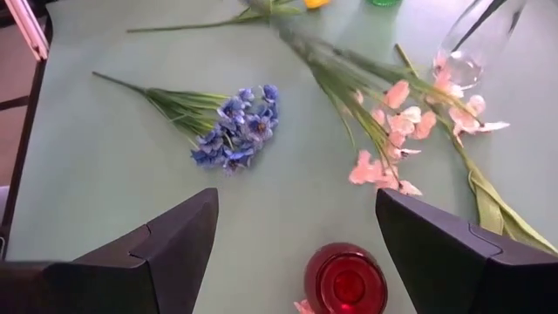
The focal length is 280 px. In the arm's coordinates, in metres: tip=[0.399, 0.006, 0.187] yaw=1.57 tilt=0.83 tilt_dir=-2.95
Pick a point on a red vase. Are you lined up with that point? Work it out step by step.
Red vase: at (346, 283)
Spot straight below the gripper: (326, 252)
Gap right in the picture: about 0.014 m
Gap up in the picture: about -0.026 m
Picture right, in the arm's axes = (cos(yaw), sin(yaw)) = (cos(1.57), sin(1.57)) = (0.001, 1.000)
Picture up, in the arm's axes = (-sin(yaw), cos(yaw)) = (-1.000, 0.001)
Move = gap right * picture right + gap up * picture up = 0.014 * (0.001, 1.000) + (-0.026) * (-1.000, 0.001) = (0.026, 0.014) m
Goal = tip + move = (0.399, 0.006) + (0.026, 0.014) = (0.425, 0.020) m
Length of the move = sqrt(0.026^2 + 0.014^2) = 0.030 m
Lined up (within 0.02 m)? 0.030 >= 0.02, so no
